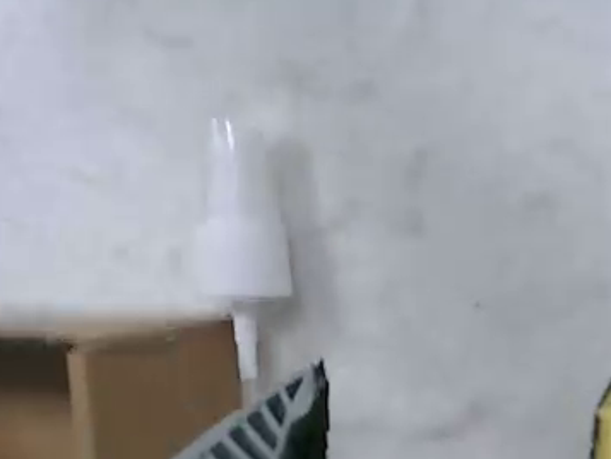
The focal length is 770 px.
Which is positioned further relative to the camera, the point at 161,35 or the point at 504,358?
the point at 161,35

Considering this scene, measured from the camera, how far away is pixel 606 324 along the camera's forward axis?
0.155 meters

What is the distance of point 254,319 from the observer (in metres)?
0.202

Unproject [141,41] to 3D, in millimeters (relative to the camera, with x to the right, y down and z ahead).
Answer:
(-45, -52, 226)

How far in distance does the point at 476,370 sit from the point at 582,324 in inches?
1.02

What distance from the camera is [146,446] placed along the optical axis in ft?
0.577

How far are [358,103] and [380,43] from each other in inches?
0.59

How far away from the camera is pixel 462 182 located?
0.174 metres

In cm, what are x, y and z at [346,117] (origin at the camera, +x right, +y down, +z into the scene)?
(1.0, -2.7, 19.1)

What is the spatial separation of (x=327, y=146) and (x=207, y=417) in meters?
0.073

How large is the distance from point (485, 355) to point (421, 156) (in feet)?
0.158

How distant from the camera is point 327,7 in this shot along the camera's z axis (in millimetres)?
196

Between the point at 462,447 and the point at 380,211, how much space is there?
5.8cm

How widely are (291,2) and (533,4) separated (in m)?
0.063

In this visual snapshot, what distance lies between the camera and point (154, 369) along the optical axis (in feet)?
0.594

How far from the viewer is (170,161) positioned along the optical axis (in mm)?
220

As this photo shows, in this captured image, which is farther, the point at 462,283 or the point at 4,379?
the point at 4,379

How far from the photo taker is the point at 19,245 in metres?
0.248

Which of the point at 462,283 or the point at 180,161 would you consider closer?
the point at 462,283

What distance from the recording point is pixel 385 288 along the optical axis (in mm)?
182

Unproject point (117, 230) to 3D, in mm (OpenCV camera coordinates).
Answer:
(-53, 0, 227)
